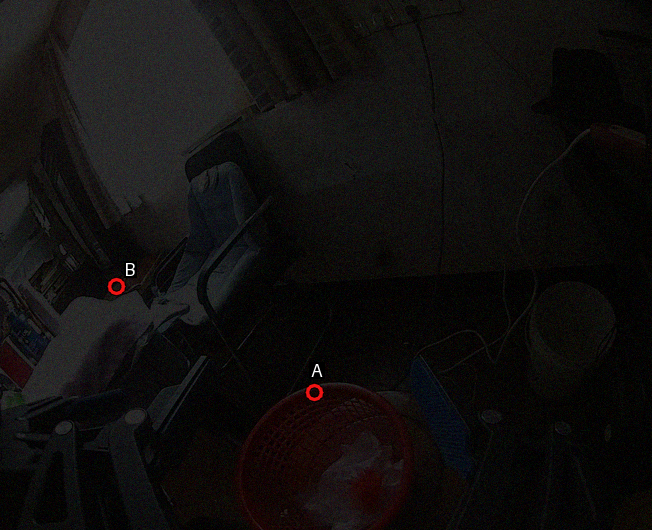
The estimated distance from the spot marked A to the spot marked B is sixty-eight inches.
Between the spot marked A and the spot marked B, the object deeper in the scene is the spot marked B.
